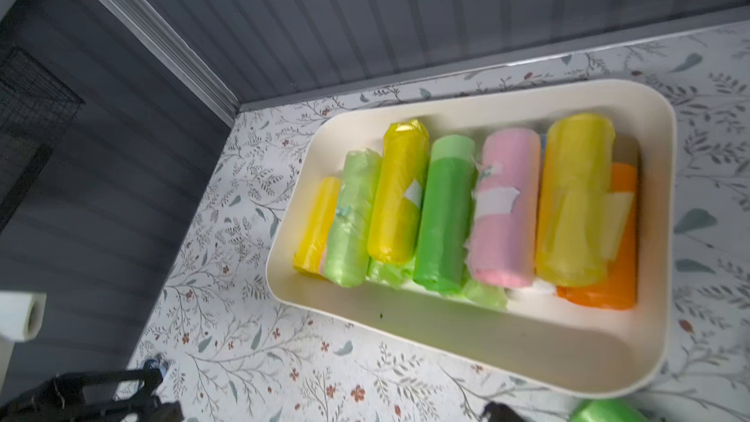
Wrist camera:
<question>Before I go further, how long is the darker green roll at (439,240)? Tell me briefly.</question>
<answer>The actual length of the darker green roll at (439,240) is close to 151 mm.</answer>
<question>How far would I have to move to get from the pale green roll at (345,268) to the storage box at (590,352) in a straight line? Tell me briefly.</question>
<answer>From the pale green roll at (345,268) to the storage box at (590,352) it is 229 mm.</answer>
<question>open gripper how much for the darker green roll at (439,240)? Tell me briefly.</question>
<answer>The span of the darker green roll at (439,240) from edge to edge is 43 mm.</answer>
